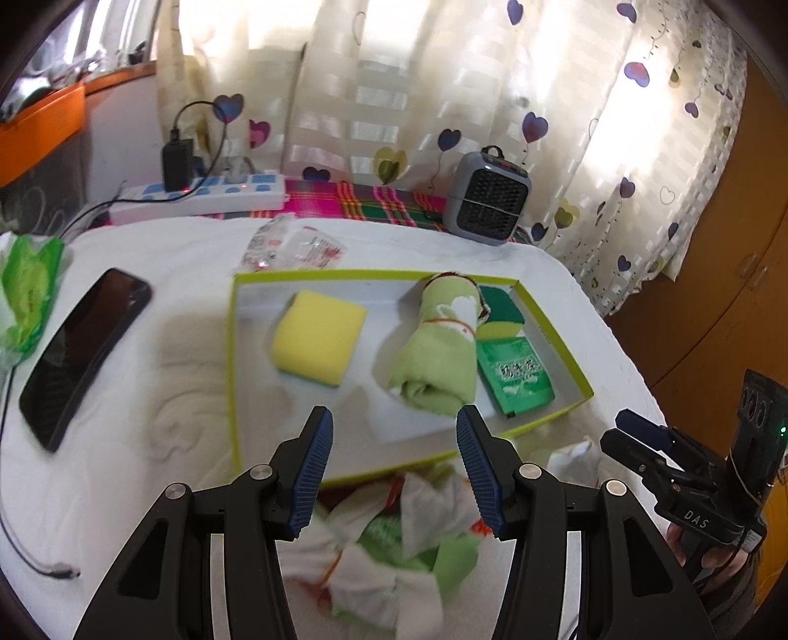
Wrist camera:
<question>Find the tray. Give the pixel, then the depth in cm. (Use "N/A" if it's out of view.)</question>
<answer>(552, 340), 27.1 centimeters</answer>
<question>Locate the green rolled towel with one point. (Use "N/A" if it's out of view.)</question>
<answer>(439, 350)</answer>
